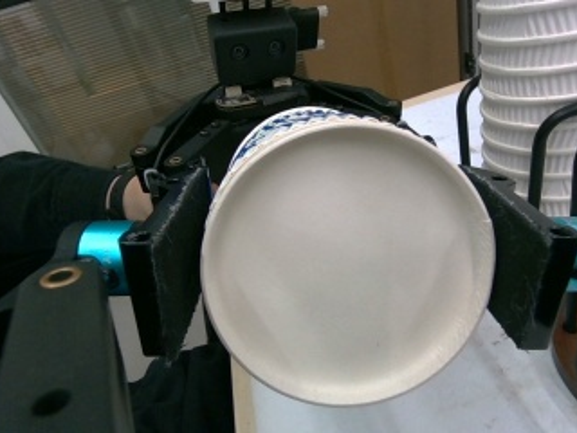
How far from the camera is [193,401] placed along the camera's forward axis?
14.10 inches

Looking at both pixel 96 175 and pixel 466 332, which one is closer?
pixel 466 332

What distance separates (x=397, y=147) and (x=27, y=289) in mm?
67

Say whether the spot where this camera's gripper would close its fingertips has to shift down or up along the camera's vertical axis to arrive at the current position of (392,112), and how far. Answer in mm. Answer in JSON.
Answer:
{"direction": "up", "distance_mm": 59}

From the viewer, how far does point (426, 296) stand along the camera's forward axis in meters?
0.08

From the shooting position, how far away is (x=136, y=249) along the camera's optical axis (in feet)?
0.23

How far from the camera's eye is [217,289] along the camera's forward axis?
8.0 centimetres

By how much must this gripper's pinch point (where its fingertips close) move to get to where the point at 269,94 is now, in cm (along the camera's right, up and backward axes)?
(-2.2, 7.1, -9.6)

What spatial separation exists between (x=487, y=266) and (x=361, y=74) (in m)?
1.92

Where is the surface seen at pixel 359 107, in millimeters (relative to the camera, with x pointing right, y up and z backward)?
(36, 56, -199)

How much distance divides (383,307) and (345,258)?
13 mm

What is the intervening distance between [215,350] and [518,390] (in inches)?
11.23

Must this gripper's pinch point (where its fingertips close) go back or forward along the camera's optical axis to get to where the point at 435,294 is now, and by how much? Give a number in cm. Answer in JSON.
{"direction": "back", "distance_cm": 3.3}

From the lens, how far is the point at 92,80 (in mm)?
2166

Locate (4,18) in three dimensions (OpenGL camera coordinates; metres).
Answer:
(-1.395, 0.972, -1.959)

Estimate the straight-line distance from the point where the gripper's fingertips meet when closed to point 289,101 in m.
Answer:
0.12

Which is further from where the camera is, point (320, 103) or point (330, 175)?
point (320, 103)

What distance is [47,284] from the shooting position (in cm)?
6.5

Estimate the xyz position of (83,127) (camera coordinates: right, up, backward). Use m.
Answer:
(-1.169, 0.512, -2.270)

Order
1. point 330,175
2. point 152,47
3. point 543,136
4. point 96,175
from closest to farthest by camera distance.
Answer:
point 330,175, point 543,136, point 96,175, point 152,47

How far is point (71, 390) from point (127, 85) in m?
2.46

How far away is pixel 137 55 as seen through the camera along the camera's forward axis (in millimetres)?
2161

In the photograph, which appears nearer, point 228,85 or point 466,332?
point 466,332

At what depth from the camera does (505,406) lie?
0.20 metres

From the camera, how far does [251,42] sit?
0.653ft

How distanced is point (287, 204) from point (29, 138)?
2.57 m

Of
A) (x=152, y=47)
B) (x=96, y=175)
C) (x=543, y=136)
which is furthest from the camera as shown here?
(x=152, y=47)
